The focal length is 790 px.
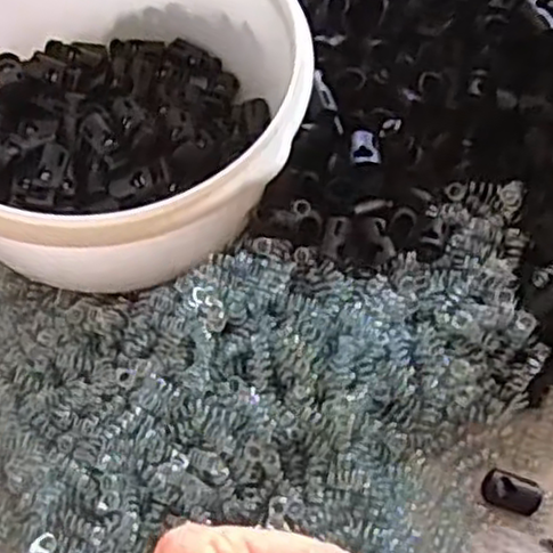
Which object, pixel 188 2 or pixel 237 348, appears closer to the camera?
pixel 237 348

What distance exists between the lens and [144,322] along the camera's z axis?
0.313 metres

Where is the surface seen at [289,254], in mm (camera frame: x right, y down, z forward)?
(4, -9, 323)

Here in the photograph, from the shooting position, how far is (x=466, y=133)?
1.147 ft

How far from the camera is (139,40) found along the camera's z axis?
0.385 m

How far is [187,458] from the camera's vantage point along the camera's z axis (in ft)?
0.967

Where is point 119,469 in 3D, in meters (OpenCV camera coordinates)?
(-0.059, 0.072, 0.292)

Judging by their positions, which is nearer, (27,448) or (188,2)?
(27,448)

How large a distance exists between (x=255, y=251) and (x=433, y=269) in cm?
7.1

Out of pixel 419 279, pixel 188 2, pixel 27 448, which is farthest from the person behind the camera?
pixel 188 2

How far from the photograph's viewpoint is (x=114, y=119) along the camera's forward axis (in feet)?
1.100

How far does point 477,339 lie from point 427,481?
59 millimetres

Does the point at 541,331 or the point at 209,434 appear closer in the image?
the point at 209,434

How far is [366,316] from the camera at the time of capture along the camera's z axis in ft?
1.022

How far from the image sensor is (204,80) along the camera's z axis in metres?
0.375

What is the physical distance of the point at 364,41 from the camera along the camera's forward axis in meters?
0.342

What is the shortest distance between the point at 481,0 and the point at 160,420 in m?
0.217

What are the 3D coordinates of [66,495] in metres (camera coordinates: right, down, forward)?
(-0.078, 0.081, 0.289)

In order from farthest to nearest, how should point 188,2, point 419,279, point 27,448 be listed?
point 188,2 → point 419,279 → point 27,448

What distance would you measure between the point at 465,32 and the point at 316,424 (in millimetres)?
174

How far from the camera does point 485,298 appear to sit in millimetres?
332

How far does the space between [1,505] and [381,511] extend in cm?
14.4

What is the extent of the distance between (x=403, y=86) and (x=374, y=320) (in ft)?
0.329
